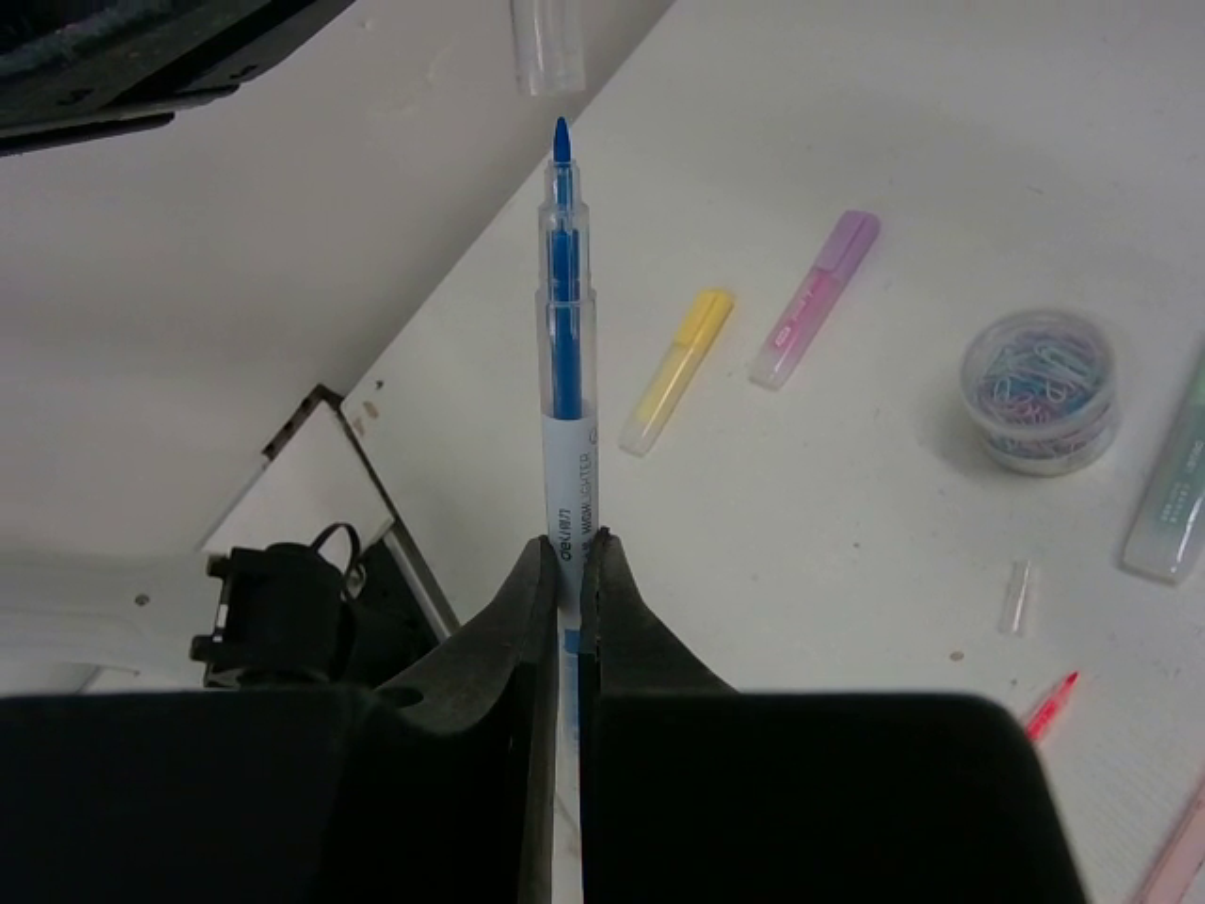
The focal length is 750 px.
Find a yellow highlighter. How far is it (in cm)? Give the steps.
Location: (697, 334)
Edge pixels: (629, 451), (721, 290)
Size in pixels = √((721 - 629)² + (451 - 290)²) = 185 px
True size ≈ 11.8 cm
Distance = focal length × true size / size in pixels = 750 × 11.8 / 185 = 47.8 cm
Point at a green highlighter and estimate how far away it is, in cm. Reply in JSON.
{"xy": [1164, 541], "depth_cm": 29.7}
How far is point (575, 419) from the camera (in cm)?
12.5
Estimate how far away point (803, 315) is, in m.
0.434
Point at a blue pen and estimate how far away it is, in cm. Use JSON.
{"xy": [567, 296], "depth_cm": 11.5}
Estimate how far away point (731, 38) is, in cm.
58.4
